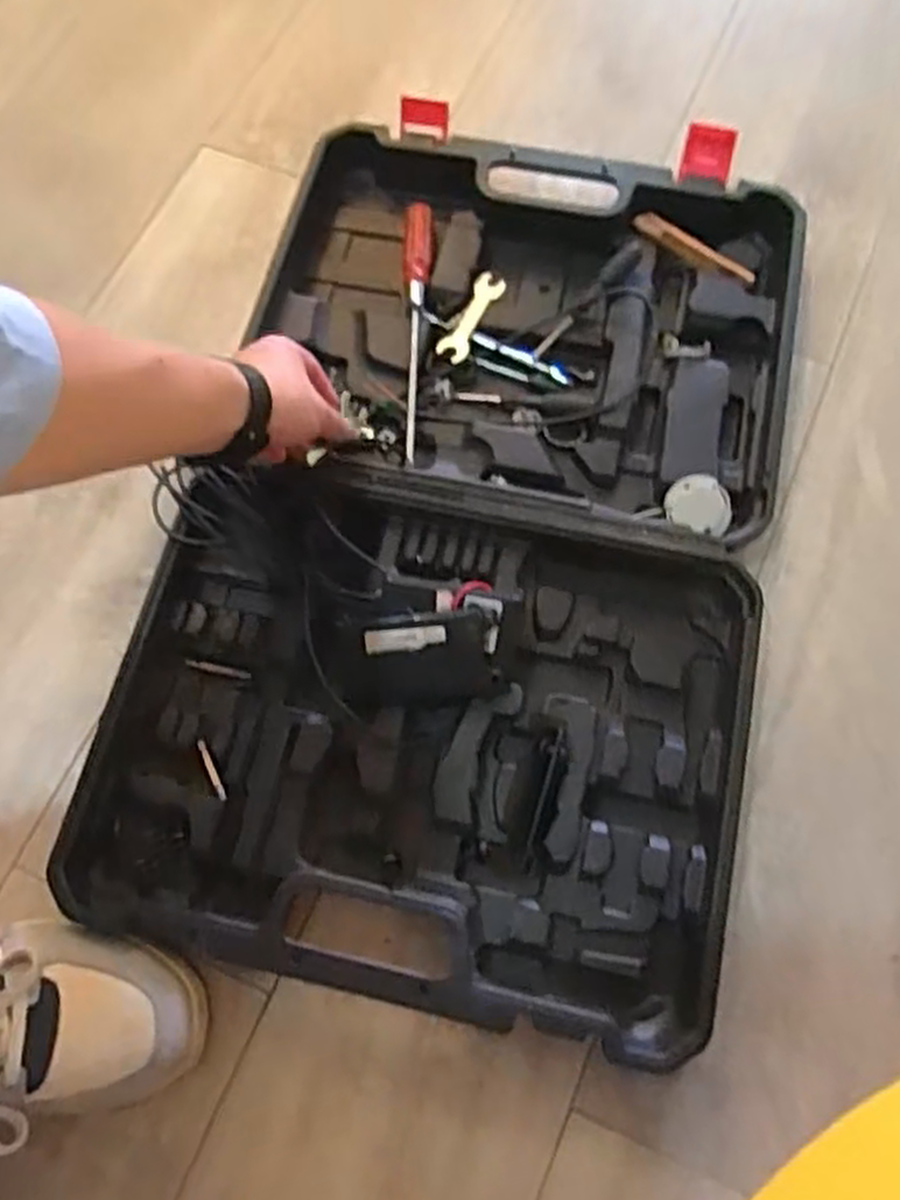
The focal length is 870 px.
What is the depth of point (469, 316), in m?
0.710
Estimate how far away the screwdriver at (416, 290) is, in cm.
69.8
